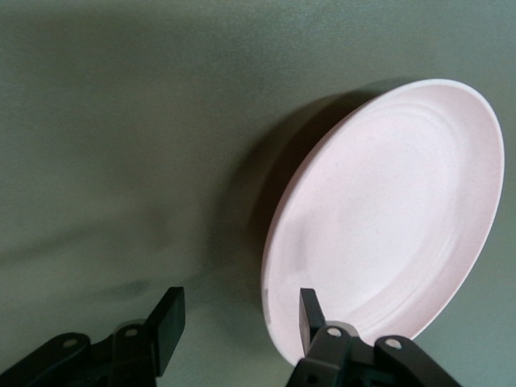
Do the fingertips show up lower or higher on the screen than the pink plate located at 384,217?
lower
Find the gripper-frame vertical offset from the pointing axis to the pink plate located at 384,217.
up: 43 millimeters
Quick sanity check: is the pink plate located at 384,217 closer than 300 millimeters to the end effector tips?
yes
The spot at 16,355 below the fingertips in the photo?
yes
